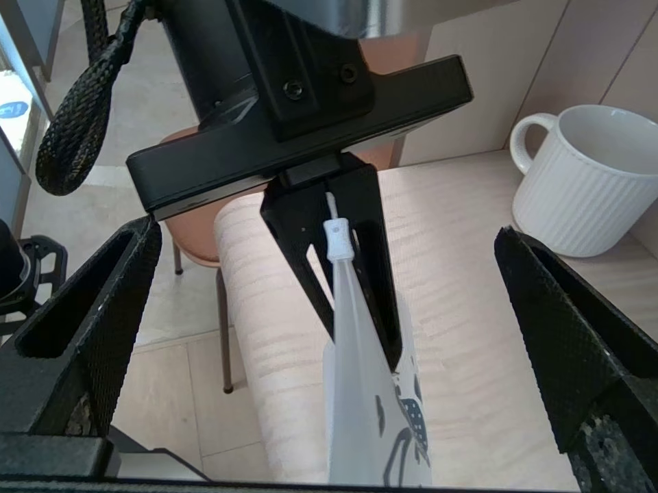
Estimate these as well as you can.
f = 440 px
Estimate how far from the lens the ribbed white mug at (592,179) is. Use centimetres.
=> That's 33.1 centimetres.
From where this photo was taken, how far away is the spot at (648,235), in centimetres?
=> It's 39.8 centimetres away.
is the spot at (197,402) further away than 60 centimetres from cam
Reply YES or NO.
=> YES
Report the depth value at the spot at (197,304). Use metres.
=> Roughly 1.225 metres from the viewpoint.
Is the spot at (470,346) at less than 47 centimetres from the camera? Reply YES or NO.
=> YES
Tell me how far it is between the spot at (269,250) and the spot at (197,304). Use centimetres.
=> Around 92.4 centimetres, point to point.
